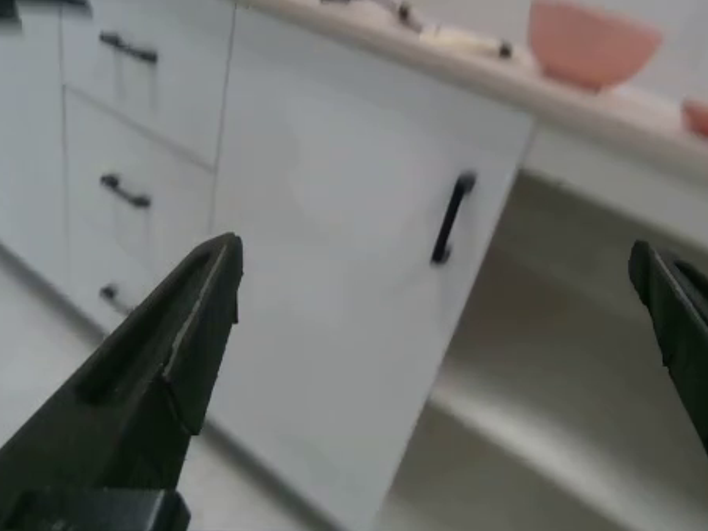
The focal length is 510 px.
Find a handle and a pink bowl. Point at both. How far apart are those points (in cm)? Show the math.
Handle: at (469, 179), depth ≈ 51.4 cm
Pink bowl: at (594, 47), depth ≈ 51.3 cm
Difference in the image plane ≈ 18.3 cm
Depth difference = 51.4 - 51.3 = 0.1 cm
Total distance = √(difference in the image plane² + depth difference²) = √(18.3² + 0.1²) = 18.3 cm
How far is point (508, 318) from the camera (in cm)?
84.7
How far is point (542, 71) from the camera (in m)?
0.558
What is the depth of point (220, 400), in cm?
87.8
